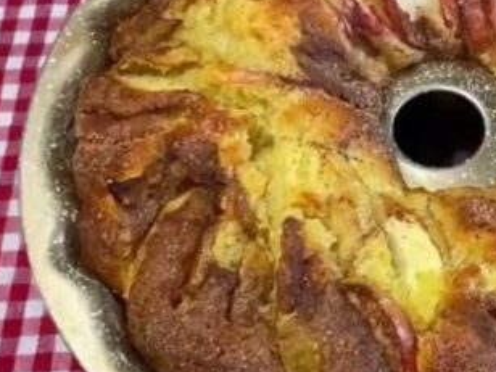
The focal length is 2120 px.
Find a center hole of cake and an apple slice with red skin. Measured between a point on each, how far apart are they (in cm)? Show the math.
Center hole of cake: at (438, 128), depth: about 70.5 cm
Apple slice with red skin: at (388, 334), depth: about 61.3 cm
Difference across the image: about 6.5 cm
Depth difference = 70.5 - 61.3 = 9.2 cm
Distance = sqrt(difference across the image^2 + depth difference^2) = sqrt(6.5^2 + 9.2^2) = 11.3 cm
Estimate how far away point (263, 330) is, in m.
0.618
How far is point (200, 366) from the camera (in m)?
0.620
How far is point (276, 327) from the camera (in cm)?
62.0
